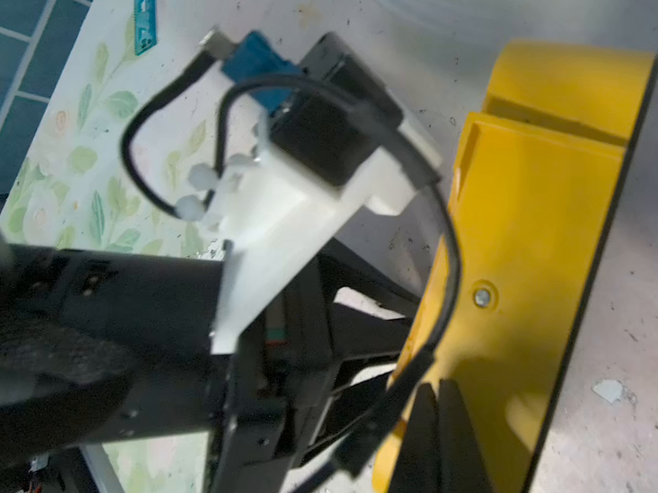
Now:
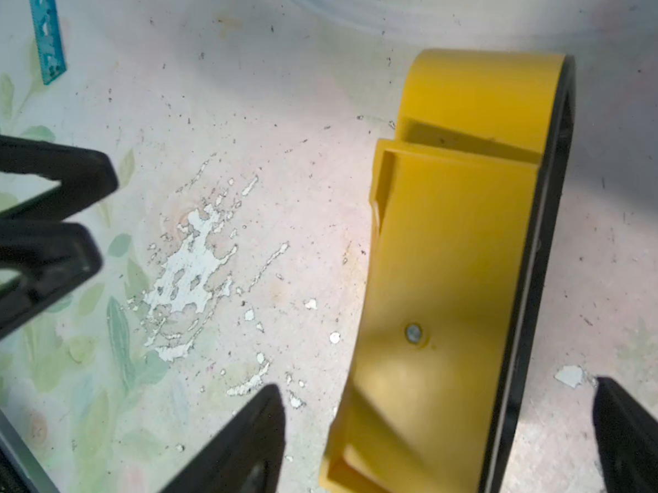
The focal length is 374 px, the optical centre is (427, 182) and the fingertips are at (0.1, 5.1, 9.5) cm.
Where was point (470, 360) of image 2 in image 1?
[538, 328]
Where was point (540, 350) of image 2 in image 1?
[580, 359]
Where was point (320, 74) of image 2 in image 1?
[388, 67]
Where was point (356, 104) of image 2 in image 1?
[420, 99]
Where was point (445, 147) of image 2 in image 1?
[532, 124]
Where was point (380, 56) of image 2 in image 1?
[448, 56]
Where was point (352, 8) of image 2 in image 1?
[427, 9]
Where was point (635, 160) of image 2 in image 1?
out of view
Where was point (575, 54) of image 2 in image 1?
out of view
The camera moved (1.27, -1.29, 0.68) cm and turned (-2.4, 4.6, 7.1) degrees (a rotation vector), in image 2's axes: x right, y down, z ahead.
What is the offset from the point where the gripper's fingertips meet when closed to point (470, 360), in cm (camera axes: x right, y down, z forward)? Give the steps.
Same point in image 1: (538, 328)
Lens distortion: small
With the camera's turn undone = (538, 328) rotated by (2.4, -4.6, -7.1) degrees = (520, 295)
Disparity in y = 295 - 360 = -65 px
Pixels from centre = 295 - 182 = 113 px
Depth = (focal length * move down - pixels from centre * move ahead) / disparity = (374 * (-1.29) - 113 * 0.68) / (-65) = (-482.46 - 76.84) / (-65) = -559.3 / (-65) = 8.6 cm
Right of the camera: about 1.0 cm
Down from the camera: about 3.8 cm
From the fingertips = (right, down, depth) - fingertips = (1.0, 3.8, 8.6) - (0.1, 5.1, 9.5) = (0.9, -1.3, -0.9) cm
Between the fingers? maybe
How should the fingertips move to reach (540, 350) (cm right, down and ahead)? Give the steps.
Same point in image 1: (580, 359)
Lens distortion: small
With the camera's turn undone = (580, 359) rotated by (2.4, -4.6, -7.1) degrees = (562, 318)
Disparity in y = 318 - 350 = -32 px
Pixels from centre = 318 - 182 = 136 px
Depth = (focal length * move down - pixels from centre * move ahead) / disparity = (374 * (-1.29) - 136 * 0.68) / (-32) = (-482.46 - 92.48) / (-32) = -574.94 / (-32) = 18.0 cm
Right of the camera: about 5.4 cm
Down from the camera: about 7.5 cm
From the fingertips = (right, down, depth) - fingertips = (5.4, 7.5, 18.0) - (0.1, 5.1, 9.5) = (5.3, 2.4, 8.5) cm
Between the fingers? no
